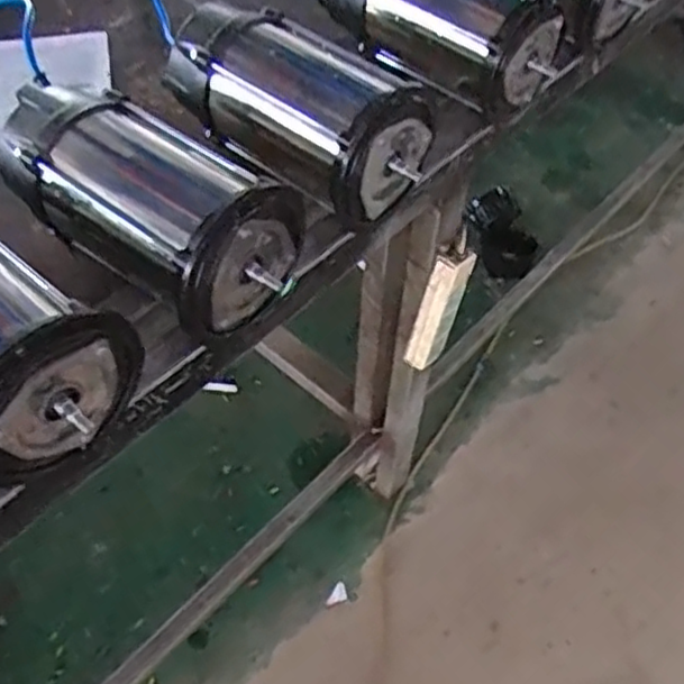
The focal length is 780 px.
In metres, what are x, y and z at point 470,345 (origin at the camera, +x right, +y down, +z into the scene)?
(0.237, 0.006, 1.436)

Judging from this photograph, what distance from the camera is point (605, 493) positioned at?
1.527 metres

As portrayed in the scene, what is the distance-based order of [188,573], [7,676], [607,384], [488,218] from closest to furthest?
1. [7,676]
2. [188,573]
3. [607,384]
4. [488,218]

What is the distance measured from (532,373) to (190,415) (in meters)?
0.734

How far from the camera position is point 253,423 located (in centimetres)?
153.4

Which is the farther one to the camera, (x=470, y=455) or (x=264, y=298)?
(x=470, y=455)

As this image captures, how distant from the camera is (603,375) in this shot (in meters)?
1.709

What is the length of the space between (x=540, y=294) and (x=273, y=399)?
2.253 ft

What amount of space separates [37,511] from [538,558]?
1.032 m

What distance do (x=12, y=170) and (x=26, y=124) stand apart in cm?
4.9

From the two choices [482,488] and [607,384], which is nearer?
[482,488]

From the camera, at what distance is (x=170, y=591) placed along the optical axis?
53.60 inches

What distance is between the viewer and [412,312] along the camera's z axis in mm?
1069

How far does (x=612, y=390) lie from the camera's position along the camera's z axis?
1692mm

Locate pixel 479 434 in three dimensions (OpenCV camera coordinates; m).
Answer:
(0.276, 0.185, 1.560)

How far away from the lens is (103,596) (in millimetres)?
1337

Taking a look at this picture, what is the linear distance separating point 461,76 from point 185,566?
0.957m

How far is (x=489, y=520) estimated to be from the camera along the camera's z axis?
1439 millimetres

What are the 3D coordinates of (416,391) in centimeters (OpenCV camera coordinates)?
(11.3, 7.5, 118.3)

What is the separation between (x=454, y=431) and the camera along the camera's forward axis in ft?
5.105

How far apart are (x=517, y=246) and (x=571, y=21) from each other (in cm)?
87.1

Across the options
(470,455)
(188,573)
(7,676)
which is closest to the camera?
(7,676)

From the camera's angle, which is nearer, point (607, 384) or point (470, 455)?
point (470, 455)
